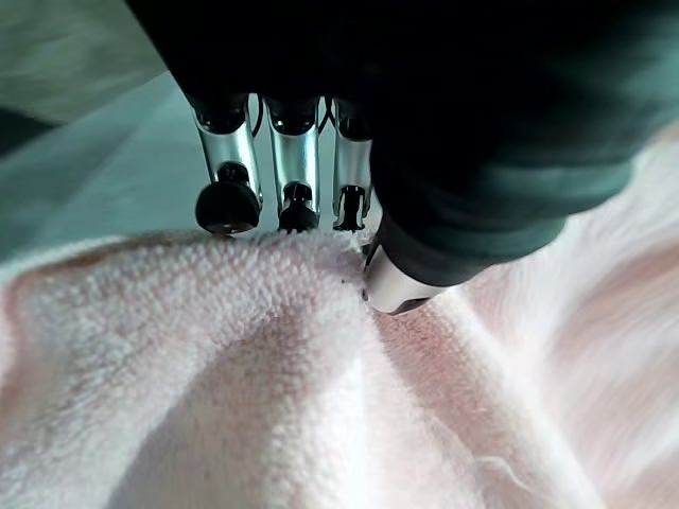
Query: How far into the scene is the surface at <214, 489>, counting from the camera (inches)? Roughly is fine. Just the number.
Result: 5
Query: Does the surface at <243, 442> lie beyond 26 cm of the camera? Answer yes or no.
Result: no
